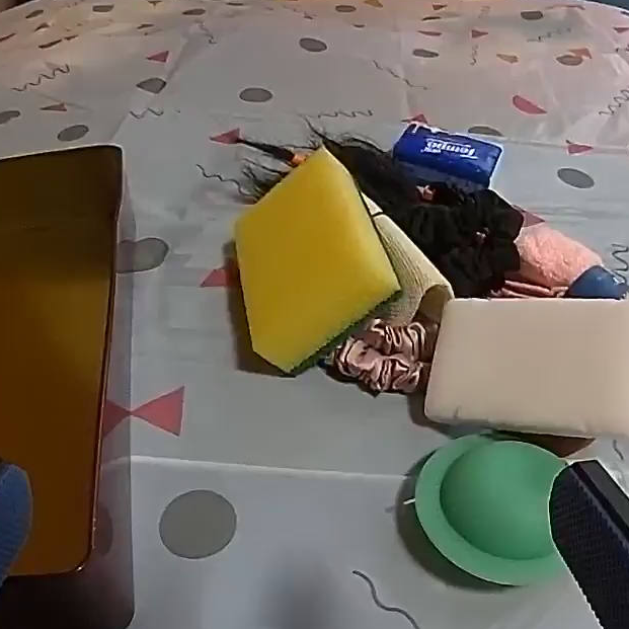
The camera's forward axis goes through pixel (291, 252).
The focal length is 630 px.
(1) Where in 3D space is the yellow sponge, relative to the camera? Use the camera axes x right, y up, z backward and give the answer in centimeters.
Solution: [1.1, 0.7, -28.0]
